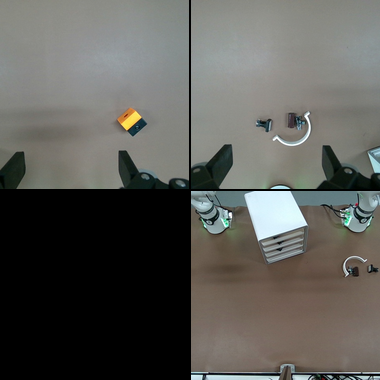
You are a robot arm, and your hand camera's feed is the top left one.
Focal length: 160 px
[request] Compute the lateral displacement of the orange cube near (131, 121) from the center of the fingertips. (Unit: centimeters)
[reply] 18.8 to the right
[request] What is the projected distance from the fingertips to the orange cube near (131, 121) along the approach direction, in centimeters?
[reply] 39.3
